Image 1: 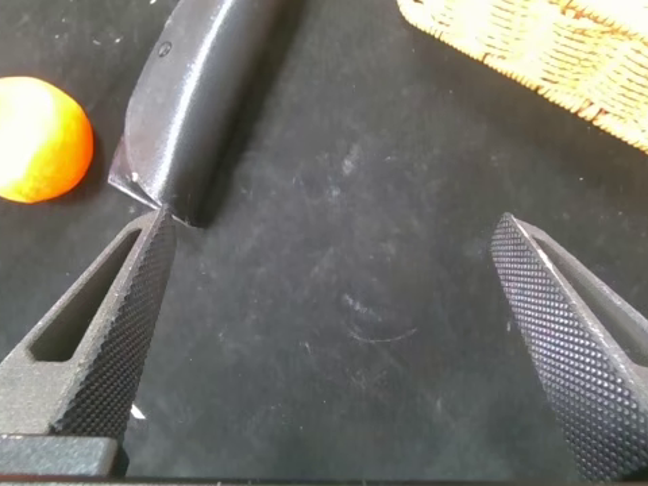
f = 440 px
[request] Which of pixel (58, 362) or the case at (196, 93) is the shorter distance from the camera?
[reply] pixel (58, 362)
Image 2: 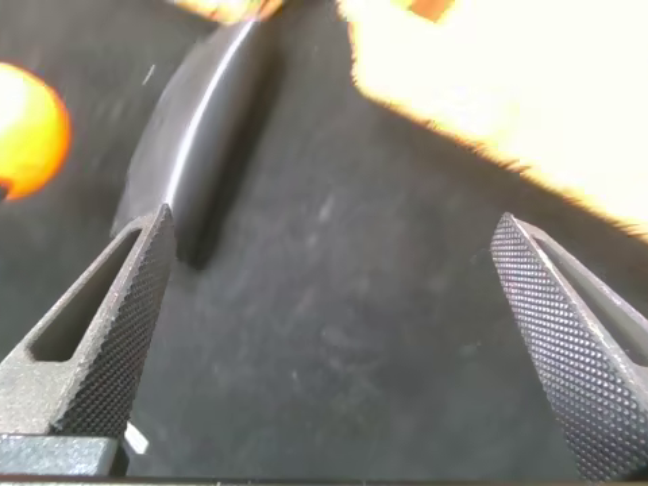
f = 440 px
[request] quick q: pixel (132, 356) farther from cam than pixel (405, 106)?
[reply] no
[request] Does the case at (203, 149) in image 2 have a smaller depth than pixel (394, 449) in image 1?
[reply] no
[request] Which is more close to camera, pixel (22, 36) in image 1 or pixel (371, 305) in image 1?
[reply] pixel (371, 305) in image 1
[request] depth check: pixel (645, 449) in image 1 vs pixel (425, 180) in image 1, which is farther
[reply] pixel (425, 180) in image 1
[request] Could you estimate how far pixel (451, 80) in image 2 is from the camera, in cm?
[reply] 23.1 cm
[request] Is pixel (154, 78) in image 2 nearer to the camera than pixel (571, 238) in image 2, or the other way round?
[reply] pixel (571, 238) in image 2
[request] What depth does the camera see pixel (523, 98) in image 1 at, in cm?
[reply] 23.4 cm
